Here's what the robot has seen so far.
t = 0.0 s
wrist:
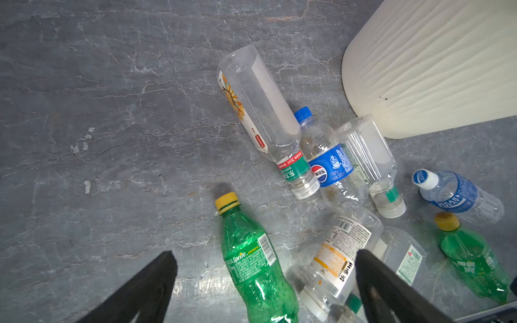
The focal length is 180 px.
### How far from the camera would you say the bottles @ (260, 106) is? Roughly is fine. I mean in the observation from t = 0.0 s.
It's roughly 234 mm from the lens.

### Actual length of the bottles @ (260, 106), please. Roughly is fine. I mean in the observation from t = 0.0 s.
About 205 mm, I think.

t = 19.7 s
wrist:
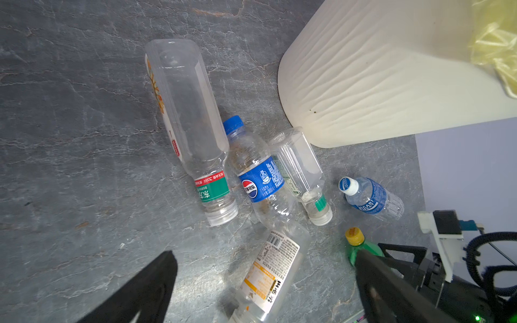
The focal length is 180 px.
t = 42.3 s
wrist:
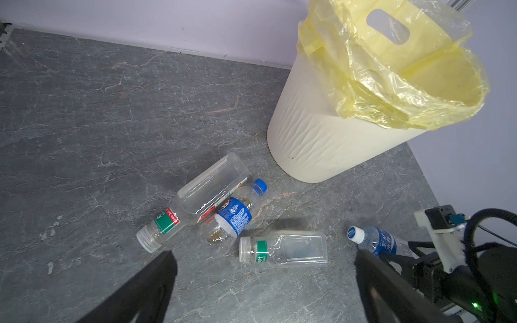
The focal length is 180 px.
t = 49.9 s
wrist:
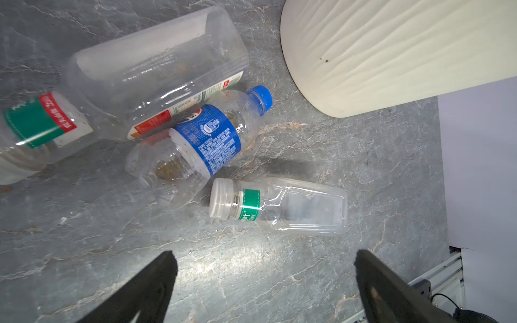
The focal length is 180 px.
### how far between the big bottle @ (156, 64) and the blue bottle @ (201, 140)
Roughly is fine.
Close to 64 mm.

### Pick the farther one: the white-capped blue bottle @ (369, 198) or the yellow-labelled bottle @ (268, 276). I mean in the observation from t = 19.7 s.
It would be the white-capped blue bottle.

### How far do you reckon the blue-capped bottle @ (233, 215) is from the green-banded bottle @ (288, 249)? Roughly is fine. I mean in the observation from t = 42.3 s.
My estimate is 115 mm.

